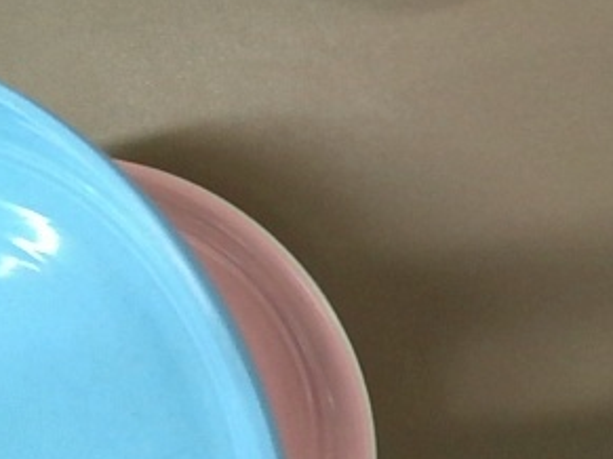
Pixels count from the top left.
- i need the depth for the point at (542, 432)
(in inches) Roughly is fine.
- 11 inches
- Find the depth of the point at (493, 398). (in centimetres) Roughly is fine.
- 28 centimetres
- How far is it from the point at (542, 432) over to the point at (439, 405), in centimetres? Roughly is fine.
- 4 centimetres
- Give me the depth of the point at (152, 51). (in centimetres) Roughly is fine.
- 29 centimetres
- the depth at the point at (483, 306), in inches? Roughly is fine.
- 11 inches
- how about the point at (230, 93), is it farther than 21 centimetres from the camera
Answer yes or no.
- yes
